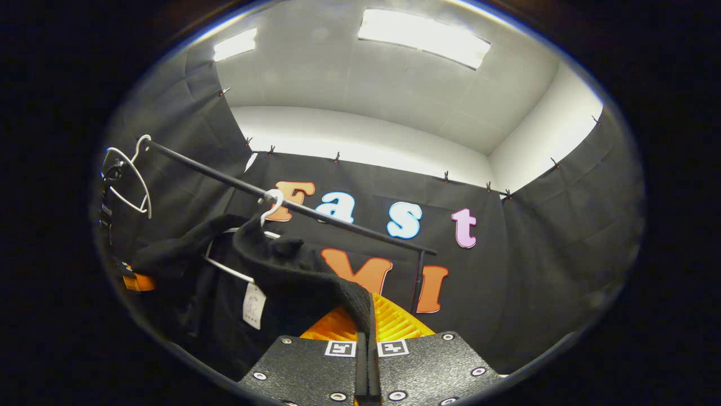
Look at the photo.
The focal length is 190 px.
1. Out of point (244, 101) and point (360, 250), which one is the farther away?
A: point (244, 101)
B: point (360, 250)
A
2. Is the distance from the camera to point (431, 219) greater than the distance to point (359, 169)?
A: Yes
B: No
B
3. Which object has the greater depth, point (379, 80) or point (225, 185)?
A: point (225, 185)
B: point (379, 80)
B
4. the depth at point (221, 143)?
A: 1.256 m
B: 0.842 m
B
